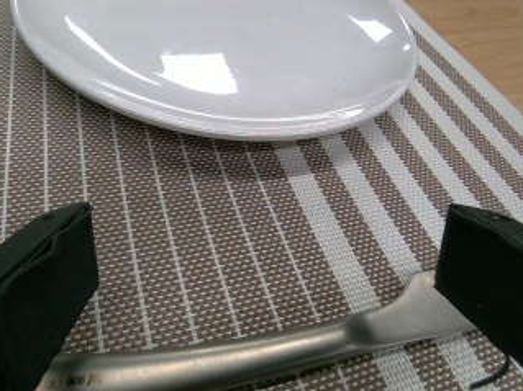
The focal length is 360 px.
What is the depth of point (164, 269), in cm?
11.4
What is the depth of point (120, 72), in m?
0.158
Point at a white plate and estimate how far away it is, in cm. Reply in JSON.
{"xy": [248, 69], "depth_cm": 17.8}
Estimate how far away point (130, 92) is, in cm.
13.4
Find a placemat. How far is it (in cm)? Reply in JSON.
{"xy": [264, 236], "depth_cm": 12.6}
